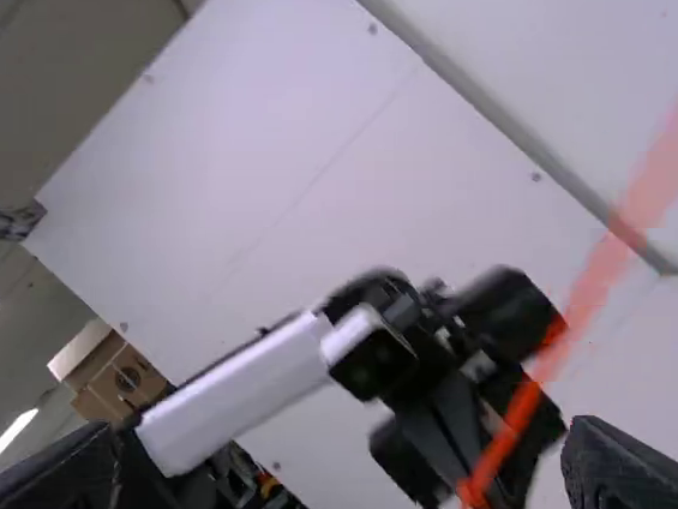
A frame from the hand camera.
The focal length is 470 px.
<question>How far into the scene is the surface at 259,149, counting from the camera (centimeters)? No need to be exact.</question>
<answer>89 centimeters</answer>
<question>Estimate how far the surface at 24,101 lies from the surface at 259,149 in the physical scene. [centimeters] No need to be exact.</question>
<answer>148 centimeters</answer>
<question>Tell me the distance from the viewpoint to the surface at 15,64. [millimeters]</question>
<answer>1698 millimeters</answer>
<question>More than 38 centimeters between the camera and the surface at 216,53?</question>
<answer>Yes</answer>
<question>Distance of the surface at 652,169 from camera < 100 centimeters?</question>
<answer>Yes</answer>
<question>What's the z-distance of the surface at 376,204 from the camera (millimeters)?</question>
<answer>886 millimeters</answer>
